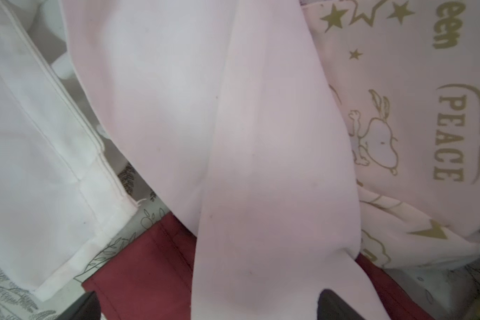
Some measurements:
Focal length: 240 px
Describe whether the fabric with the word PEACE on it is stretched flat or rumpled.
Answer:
It is rumpled, with creases and folds towards its lower part.
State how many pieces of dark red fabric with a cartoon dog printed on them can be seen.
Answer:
There are none, as the cartoon dog is printed on a pale fabric.
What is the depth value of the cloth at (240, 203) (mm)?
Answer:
127mm
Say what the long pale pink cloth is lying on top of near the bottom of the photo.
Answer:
It is lying on top of a dark red cloth.
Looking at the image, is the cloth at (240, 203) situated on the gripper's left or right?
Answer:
right
